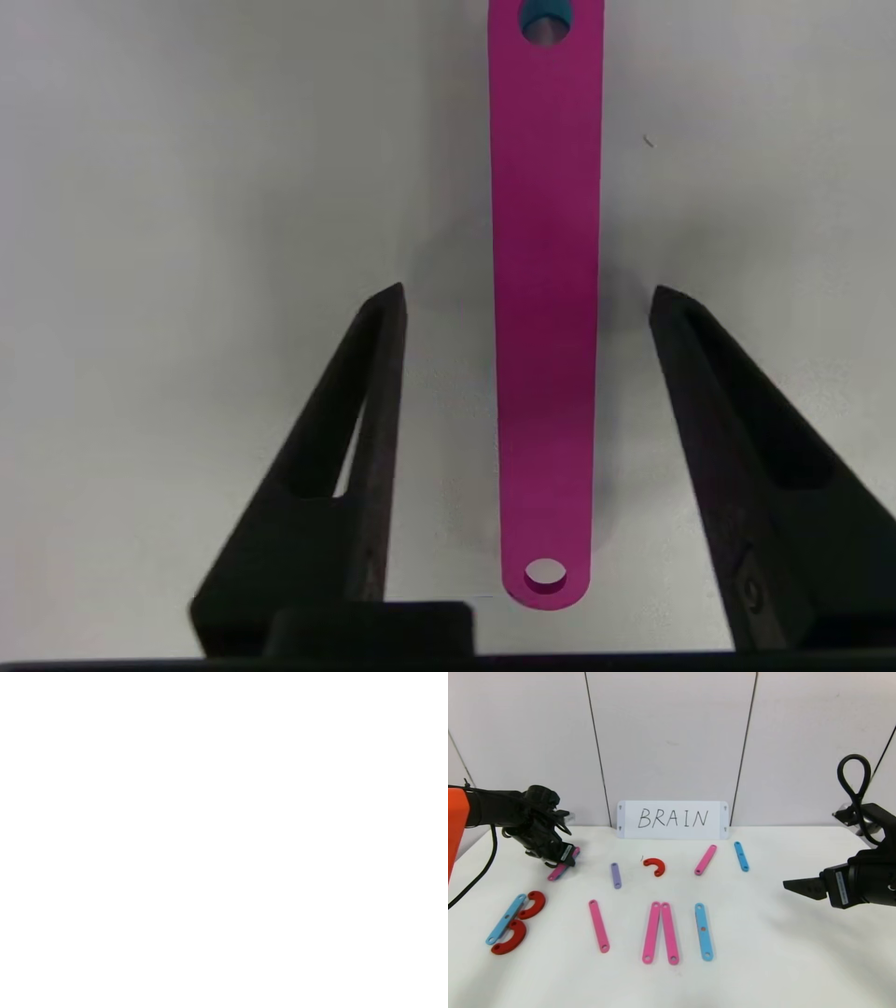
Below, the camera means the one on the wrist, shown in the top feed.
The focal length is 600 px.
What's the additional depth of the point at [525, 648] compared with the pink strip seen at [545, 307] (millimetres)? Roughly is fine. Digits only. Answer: 44
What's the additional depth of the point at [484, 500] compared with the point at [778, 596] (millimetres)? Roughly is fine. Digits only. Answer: 79
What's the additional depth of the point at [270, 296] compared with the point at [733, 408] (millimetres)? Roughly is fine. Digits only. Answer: 57
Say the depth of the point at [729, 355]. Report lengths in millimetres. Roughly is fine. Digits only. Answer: 95
